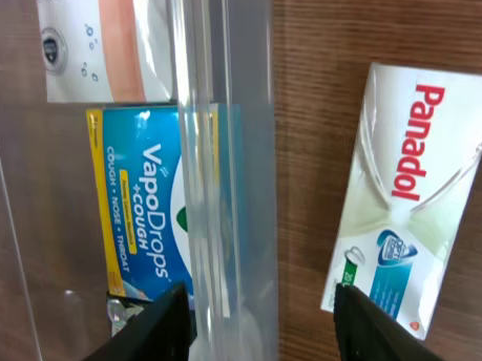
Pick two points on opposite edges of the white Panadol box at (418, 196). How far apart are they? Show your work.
Real size ≈ 4.8 cm
Edges: (350, 177), (463, 209)
Apparent size = √((463 - 350)² + (209 - 177)²) = 117 px
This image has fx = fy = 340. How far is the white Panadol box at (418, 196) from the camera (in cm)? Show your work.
Distance = focal length · real size / apparent size = 340 · 4.8 / 117 = 13.9 cm
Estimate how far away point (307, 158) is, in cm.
18.2
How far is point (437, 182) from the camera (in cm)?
14.0
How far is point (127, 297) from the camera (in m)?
0.19
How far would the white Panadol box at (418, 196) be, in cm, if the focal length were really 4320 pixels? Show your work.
Distance = focal length · real size / apparent size = 4320 · 4.8 / 117 = 177.2 cm
